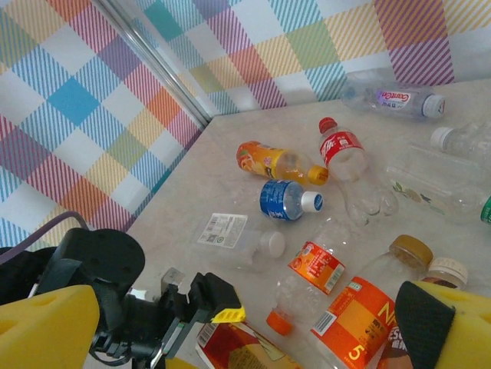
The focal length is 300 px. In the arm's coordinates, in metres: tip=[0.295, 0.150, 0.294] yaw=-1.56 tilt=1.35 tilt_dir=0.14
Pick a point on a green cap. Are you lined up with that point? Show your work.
Green cap: pixel (487, 210)
Going straight down, the gripper lands: below the image
Gap right in the image ~ 0.142 m
Gap up in the image ~ 0.163 m
Image right, in the arm's axes = (cos(yaw), sin(yaw)) = (cos(-1.56), sin(-1.56)) = (0.011, -1.000)
Image up, in the arm's axes = (-sin(yaw), cos(yaw)) = (1.000, 0.011)
Move = gap right * image right + gap up * image up = 0.142 * (0.011, -1.000) + 0.163 * (1.000, 0.011) = (0.165, -0.140) m
Goal = tip + move = (0.295, 0.150) + (0.165, -0.140) = (0.460, 0.010) m
Distance to move = sqrt(0.165**2 + (-0.140)**2) = 0.216 m
Lined up (within 0.02 m)? 0.216 >= 0.02, so no
